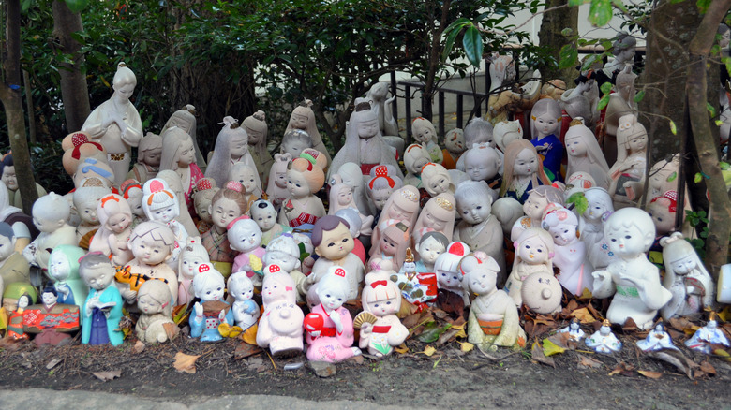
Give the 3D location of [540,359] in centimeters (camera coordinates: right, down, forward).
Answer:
(94, 83, 370)

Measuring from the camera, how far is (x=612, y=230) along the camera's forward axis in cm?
380

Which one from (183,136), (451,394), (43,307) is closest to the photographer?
(451,394)

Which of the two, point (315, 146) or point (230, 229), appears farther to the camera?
point (315, 146)

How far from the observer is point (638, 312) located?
390cm

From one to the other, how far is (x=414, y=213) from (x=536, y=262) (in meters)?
0.92

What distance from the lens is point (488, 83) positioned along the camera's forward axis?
7.10 m

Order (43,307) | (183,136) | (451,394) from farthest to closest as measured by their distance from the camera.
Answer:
(183,136)
(43,307)
(451,394)

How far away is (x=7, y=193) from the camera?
16.1 ft

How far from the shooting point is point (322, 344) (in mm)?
3764

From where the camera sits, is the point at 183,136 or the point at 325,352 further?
the point at 183,136

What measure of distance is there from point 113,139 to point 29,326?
1.75 metres

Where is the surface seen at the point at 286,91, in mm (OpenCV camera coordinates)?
(-795, -1143, 6922)

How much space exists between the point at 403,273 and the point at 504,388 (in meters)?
0.98

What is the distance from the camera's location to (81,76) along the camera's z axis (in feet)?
20.3

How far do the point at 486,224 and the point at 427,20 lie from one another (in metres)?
2.31

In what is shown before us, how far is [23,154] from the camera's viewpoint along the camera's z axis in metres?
4.95

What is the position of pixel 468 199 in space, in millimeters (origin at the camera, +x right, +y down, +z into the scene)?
(672, -34, 4516)

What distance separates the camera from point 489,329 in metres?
3.88

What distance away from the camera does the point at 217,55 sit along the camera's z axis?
5766 millimetres

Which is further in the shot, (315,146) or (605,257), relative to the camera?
(315,146)

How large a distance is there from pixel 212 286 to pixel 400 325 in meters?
1.14

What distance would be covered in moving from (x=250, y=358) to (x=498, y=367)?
4.45 ft
